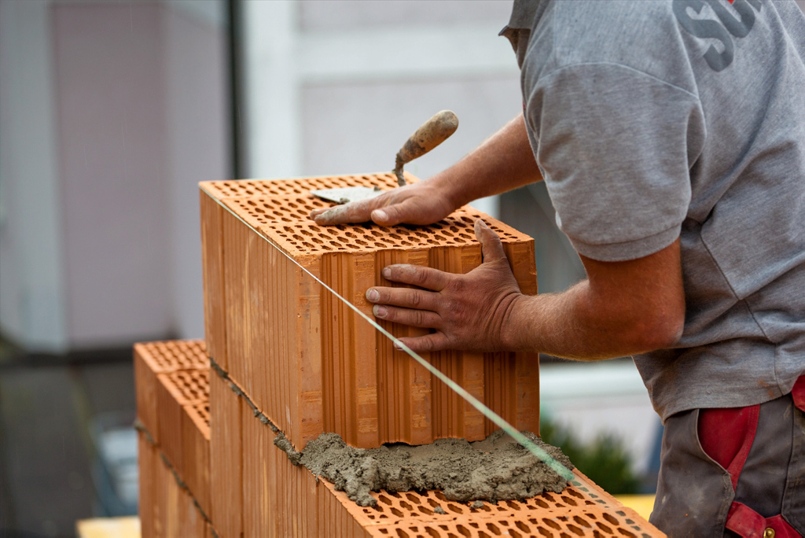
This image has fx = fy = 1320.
closest to cam between the trowel at column 404, row 157 and the red clay brick at column 332, row 338? Reply in plain English. The red clay brick is nearer.
Point column 333, row 304 is how far from the camera (feet)? Reply in plain English. Estimated at 5.3 ft.
depth of point column 451, row 292
Give it in feet. Reply in plain English. Looks like 5.3 ft.
What distance is there between point column 649, row 108 and the trowel at column 404, row 157 (feet)? Reply in plain English. Best guess: 1.8 ft.
How far into the scene is point column 649, row 108, counting from the camera (feet)? Reply in plain English. Estimated at 4.5 ft.
please estimate depth for point column 755, row 11
Give it in feet. Reply in plain English. Roughly 5.0 ft from the viewpoint.
